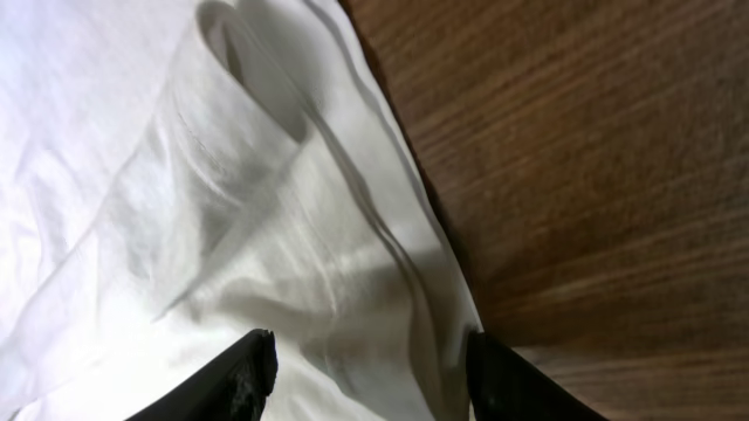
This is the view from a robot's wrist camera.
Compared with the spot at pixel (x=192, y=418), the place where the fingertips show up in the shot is higher.
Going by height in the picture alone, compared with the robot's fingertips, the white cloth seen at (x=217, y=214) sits higher.
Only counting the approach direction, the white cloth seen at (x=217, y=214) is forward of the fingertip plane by 3.9 cm.
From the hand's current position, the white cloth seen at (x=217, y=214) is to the left.
